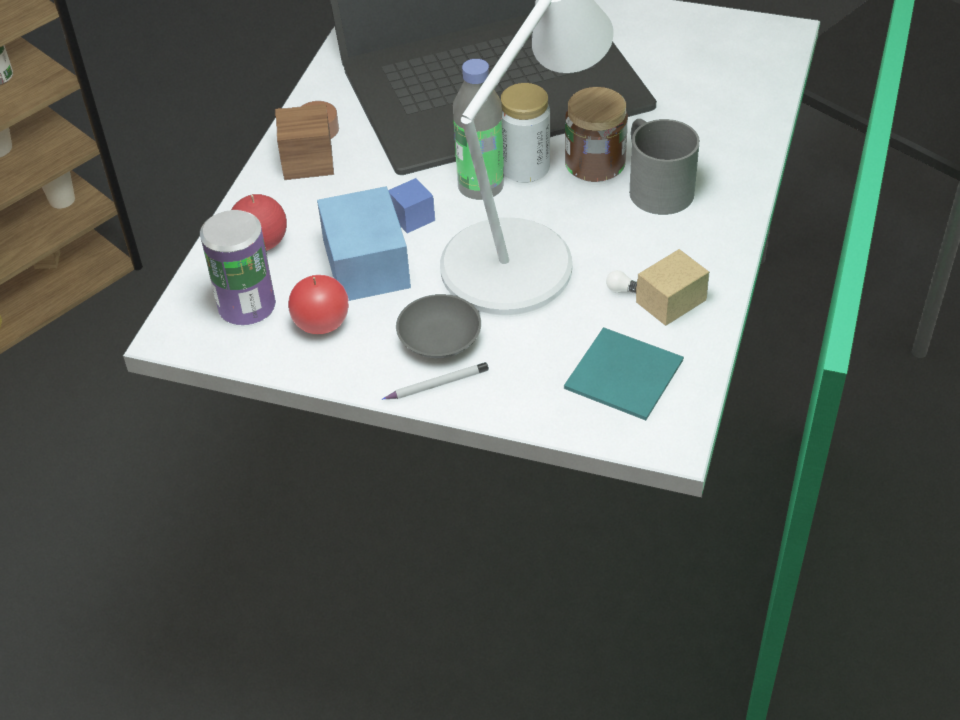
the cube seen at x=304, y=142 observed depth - 6 feet
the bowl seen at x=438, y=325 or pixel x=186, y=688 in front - the bowl seen at x=438, y=325
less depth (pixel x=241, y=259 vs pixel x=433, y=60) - pixel x=241, y=259
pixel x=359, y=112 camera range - 6 feet
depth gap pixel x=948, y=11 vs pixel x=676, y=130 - 3 feet
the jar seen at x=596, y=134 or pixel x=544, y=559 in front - the jar seen at x=596, y=134
